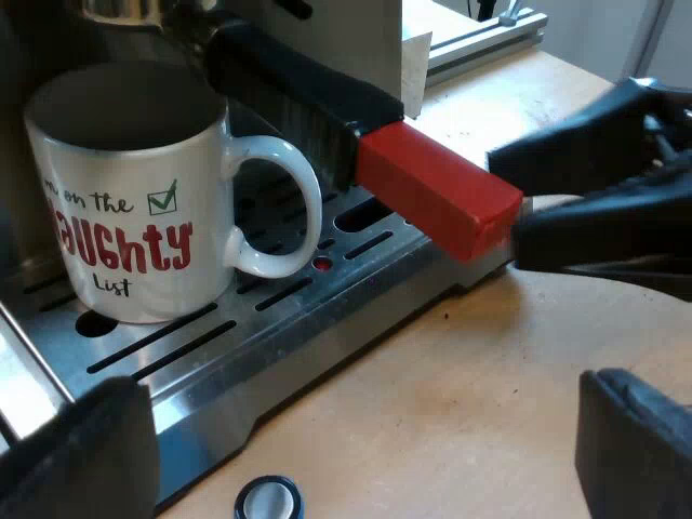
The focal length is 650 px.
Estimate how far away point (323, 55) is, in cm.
40.0
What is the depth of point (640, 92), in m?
0.294
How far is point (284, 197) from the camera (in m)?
0.395
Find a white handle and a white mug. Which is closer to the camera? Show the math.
White handle: at (275, 150), depth ≈ 28.3 cm
White mug: at (137, 156), depth ≈ 24.8 cm
Depths: 24.8 < 28.3
Answer: white mug
